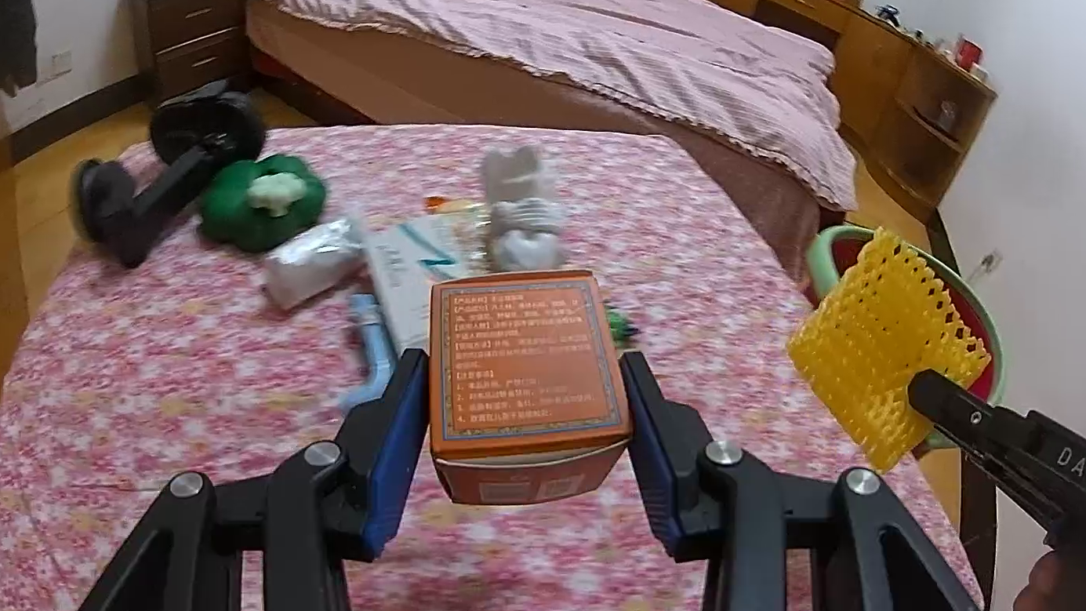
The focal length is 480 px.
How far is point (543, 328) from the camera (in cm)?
11.2
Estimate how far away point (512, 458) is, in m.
0.093
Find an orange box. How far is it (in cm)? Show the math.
Location: (528, 400)
Edge pixels: (430, 392), (621, 384)
Size in pixels = √((621 - 430)² + (392 - 384)²) = 191 px
Real size ≈ 4.2 cm
Depth = focal length · real size / size in pixels = 480 · 4.2 / 191 = 10.6 cm
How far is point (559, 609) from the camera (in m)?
0.152
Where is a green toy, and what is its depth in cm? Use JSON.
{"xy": [254, 205], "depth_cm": 26.7}
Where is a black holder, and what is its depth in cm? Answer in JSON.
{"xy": [211, 128], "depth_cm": 30.1}
